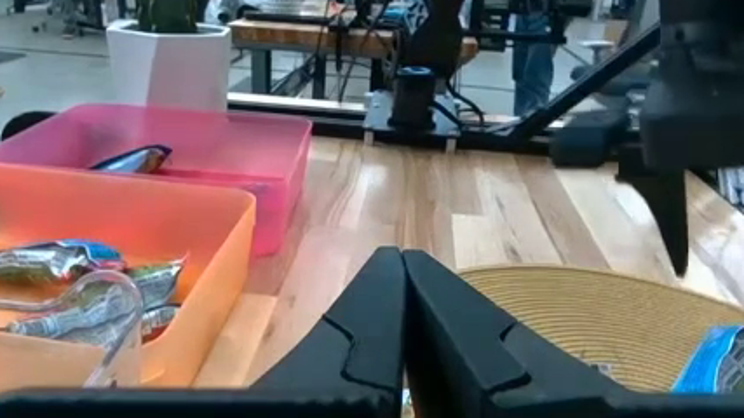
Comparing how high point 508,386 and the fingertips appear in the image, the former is lower.
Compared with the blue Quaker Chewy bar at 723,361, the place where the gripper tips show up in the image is higher.
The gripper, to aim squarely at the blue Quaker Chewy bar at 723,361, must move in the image down.
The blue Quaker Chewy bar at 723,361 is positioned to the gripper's right.
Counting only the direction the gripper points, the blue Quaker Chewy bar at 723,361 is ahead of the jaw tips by 7.6 in.
